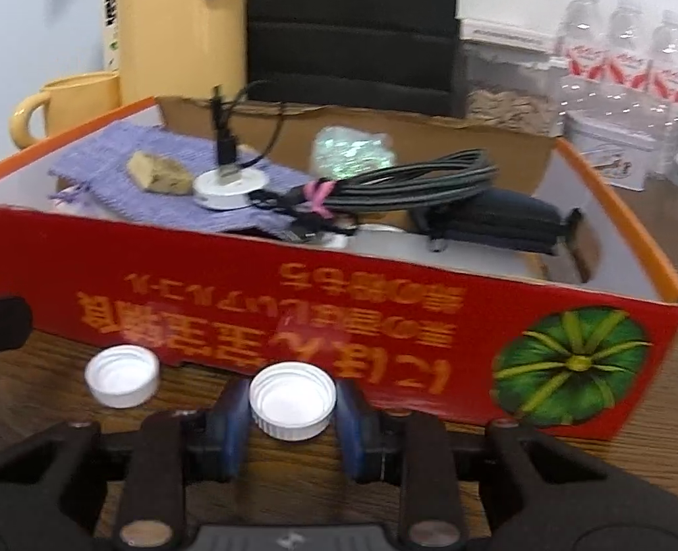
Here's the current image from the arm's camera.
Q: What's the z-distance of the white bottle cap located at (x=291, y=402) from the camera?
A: 130 mm
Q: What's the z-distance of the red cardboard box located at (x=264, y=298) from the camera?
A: 169 mm
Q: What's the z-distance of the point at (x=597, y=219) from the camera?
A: 239 mm
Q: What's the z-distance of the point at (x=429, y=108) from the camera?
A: 529 mm
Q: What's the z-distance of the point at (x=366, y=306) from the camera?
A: 163 mm
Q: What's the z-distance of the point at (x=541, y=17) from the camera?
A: 540 mm
